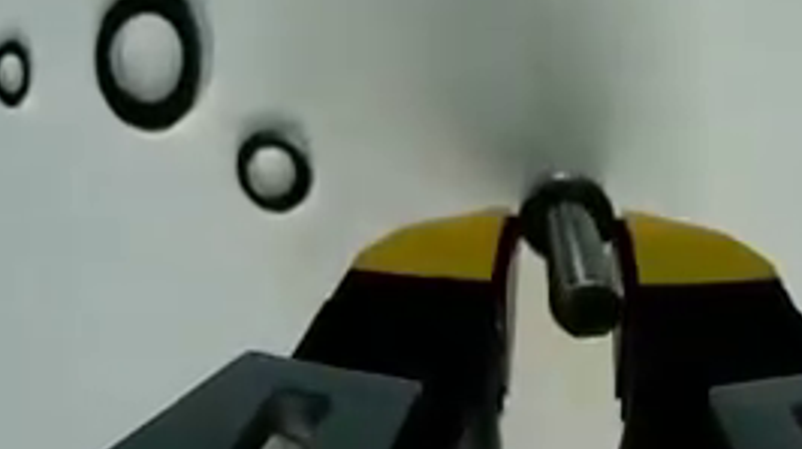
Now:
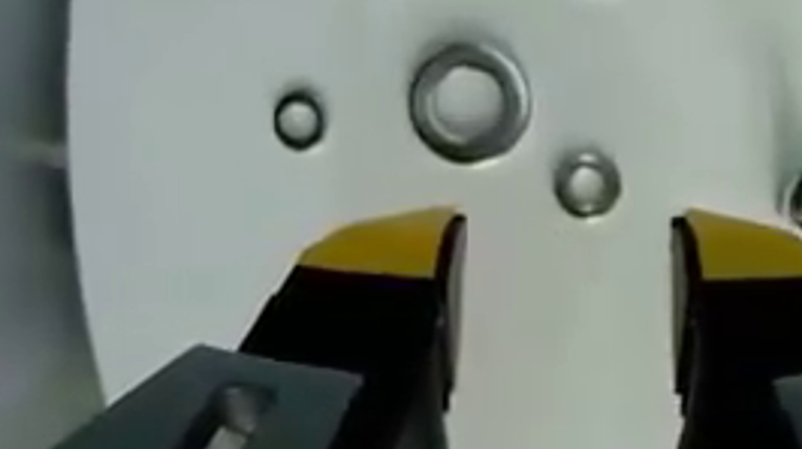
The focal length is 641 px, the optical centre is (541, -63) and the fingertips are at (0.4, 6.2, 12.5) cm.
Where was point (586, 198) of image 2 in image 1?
[274, 182]
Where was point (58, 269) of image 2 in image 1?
out of view
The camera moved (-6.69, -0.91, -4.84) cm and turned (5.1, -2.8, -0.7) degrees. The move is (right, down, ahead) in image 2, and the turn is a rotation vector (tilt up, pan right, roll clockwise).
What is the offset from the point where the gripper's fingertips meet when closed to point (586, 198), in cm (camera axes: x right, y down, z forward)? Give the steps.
Same point in image 1: (274, 182)
Lens distortion: too large to triangulate
Depth by eye ≈ 17.4 cm
Right of the camera ≈ 1.3 cm
Down from the camera ≈ 7.5 cm
From the fingertips = (right, down, depth) − fingertips = (1.3, 7.5, 17.4) − (0.4, 6.2, 12.5) = (0.9, 1.3, 4.9) cm
Between the fingers? no
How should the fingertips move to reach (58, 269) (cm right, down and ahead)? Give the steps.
Same point in image 1: out of view, so can't triangulate
Depth by eye ≈ 16.8 cm
Right of the camera ≈ -18.6 cm
Down from the camera ≈ 12.8 cm
From the fingertips = (right, down, depth) − fingertips = (-18.6, 12.8, 16.8) − (0.4, 6.2, 12.5) = (-19.0, 6.6, 4.3) cm
Between the fingers? no
